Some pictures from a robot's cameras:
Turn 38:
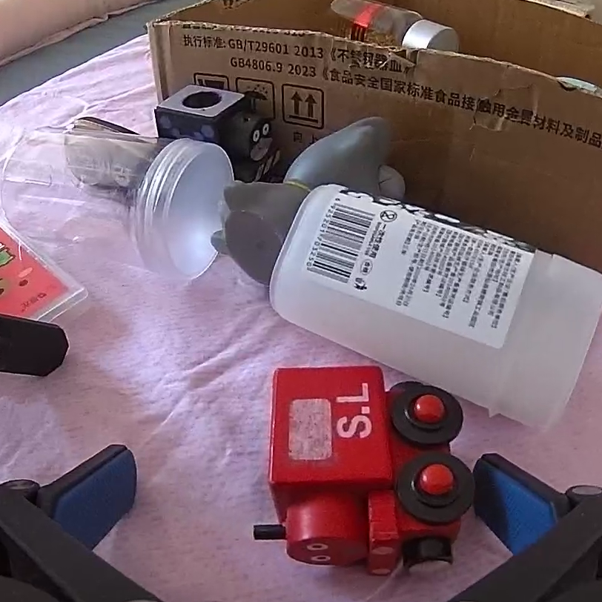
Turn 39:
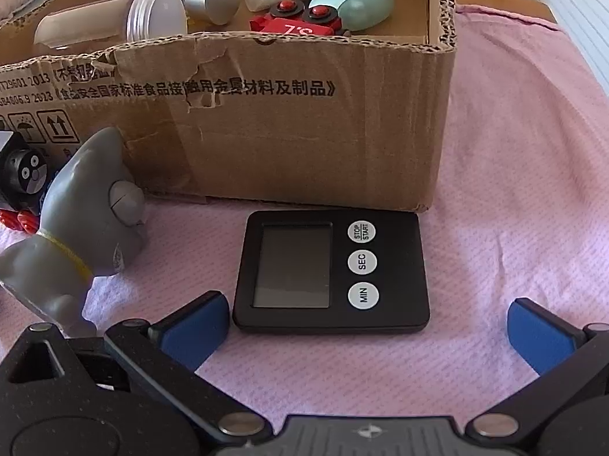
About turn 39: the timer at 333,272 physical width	2.7 inches
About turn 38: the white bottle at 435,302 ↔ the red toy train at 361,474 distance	1.7 inches
